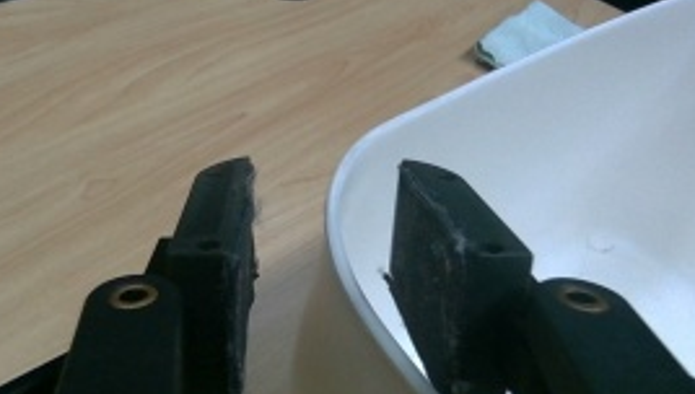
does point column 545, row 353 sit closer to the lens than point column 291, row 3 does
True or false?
true
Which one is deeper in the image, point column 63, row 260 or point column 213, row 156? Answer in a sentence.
Of point column 213, row 156 and point column 63, row 260, the one farther from the camera is point column 213, row 156.
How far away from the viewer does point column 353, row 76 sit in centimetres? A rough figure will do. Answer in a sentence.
Along the camera's viewing axis, point column 353, row 76 is 39 cm out.
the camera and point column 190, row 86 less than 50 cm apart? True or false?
true
